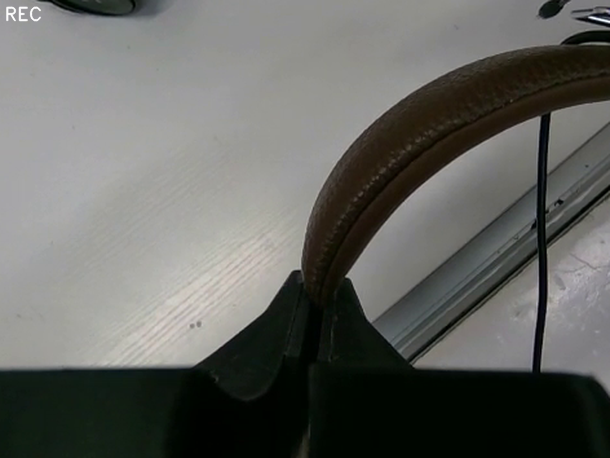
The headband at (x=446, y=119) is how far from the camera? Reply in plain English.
That's 103mm.
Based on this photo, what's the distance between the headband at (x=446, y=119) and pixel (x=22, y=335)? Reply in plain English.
roughly 389mm
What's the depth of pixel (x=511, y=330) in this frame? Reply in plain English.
Roughly 374mm from the viewpoint.
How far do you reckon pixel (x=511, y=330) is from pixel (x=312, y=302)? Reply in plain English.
roughly 306mm
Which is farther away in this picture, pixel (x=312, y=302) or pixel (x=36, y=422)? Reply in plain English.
Pixel (x=312, y=302) is the more distant one.
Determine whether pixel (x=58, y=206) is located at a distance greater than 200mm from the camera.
yes
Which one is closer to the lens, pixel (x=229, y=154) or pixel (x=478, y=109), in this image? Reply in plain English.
It looks like pixel (x=478, y=109) is nearer.
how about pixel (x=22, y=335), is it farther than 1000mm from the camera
no
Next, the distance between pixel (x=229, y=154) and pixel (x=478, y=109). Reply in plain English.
I'd say 312mm.
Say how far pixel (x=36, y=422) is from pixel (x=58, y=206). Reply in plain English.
Straight line: 403mm.
